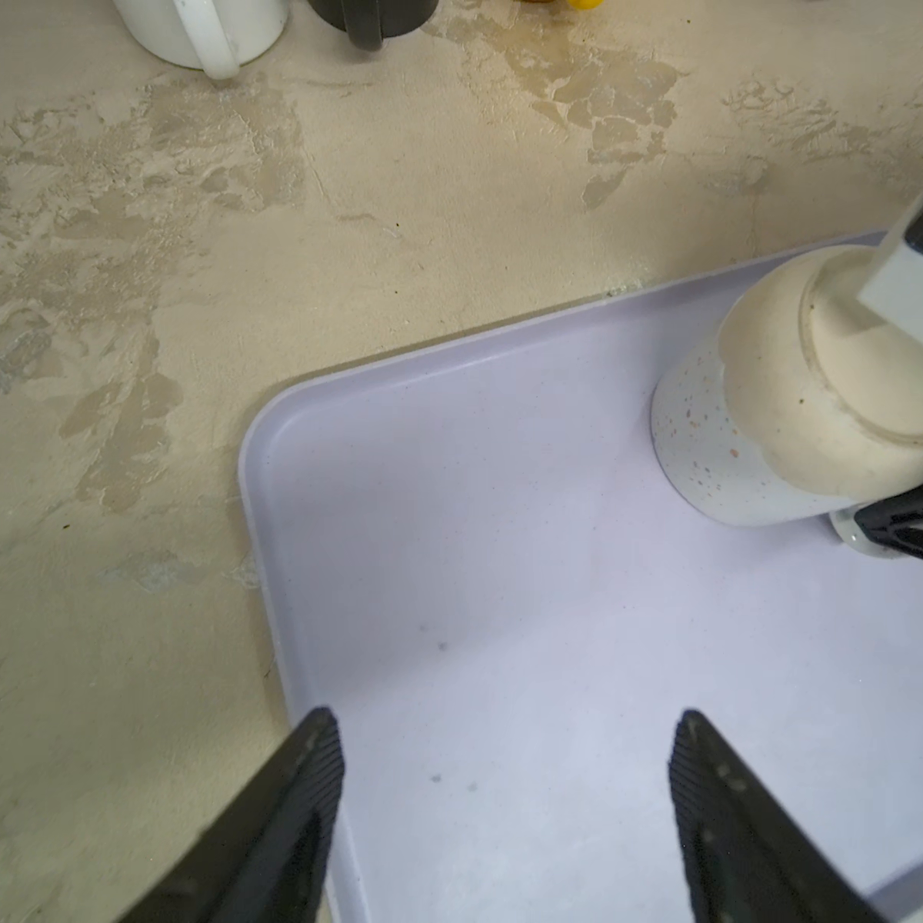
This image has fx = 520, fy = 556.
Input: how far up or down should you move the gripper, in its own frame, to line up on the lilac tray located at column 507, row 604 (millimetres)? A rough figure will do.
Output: down 69 millimetres
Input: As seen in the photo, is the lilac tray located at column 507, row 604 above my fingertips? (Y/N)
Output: Y
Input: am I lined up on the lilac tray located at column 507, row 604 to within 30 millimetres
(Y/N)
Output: N
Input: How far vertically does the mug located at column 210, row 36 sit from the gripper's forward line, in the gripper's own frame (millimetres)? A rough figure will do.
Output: up 135 millimetres
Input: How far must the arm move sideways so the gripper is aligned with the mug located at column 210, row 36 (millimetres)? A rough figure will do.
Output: left 126 millimetres
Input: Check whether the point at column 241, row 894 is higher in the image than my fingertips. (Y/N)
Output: N
